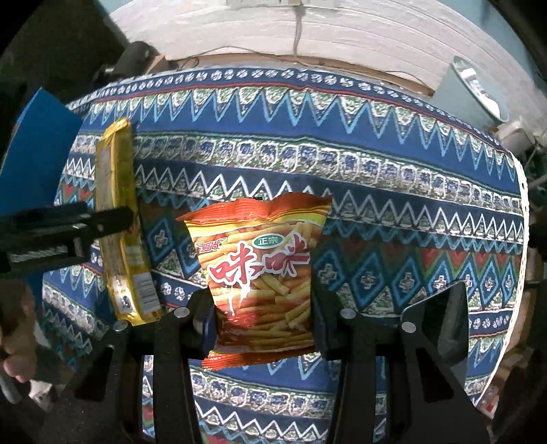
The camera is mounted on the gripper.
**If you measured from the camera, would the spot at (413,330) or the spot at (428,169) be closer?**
The spot at (413,330).

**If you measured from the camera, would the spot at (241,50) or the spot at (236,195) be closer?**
The spot at (236,195).

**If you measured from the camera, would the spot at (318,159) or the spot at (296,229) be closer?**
The spot at (296,229).

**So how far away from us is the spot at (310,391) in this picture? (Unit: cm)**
~13.0 cm.

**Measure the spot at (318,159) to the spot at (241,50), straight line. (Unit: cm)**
~76.2 cm.

